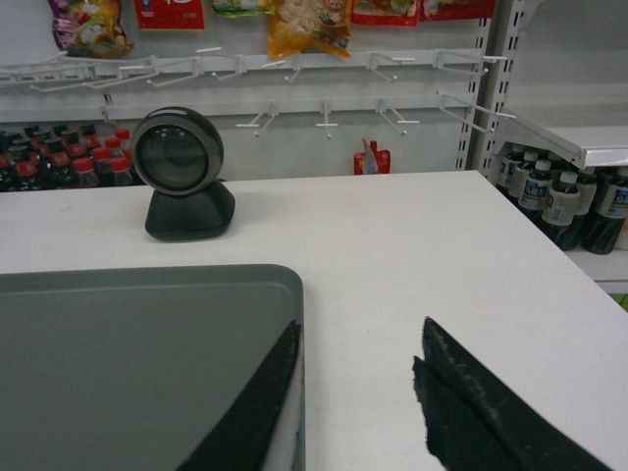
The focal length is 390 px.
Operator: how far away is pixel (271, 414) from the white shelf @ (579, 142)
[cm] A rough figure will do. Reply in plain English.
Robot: The white shelf @ (579, 142) and pixel (271, 414) are 85 cm apart.
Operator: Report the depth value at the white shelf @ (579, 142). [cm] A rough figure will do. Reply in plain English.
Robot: The scene depth at the white shelf @ (579, 142) is 73 cm.
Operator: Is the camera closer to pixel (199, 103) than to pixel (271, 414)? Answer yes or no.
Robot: No.
